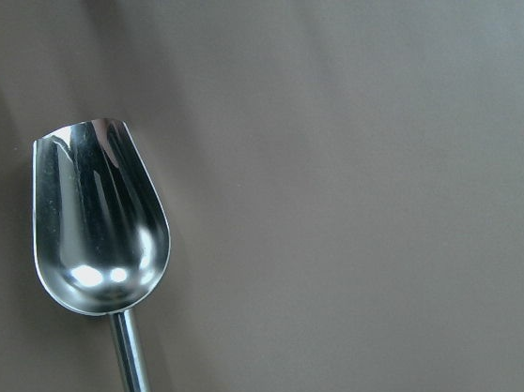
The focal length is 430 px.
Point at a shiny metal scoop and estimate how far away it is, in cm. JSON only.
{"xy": [100, 224], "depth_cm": 32.8}
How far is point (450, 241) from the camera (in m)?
0.354
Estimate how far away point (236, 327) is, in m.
0.357
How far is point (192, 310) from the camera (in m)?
0.355
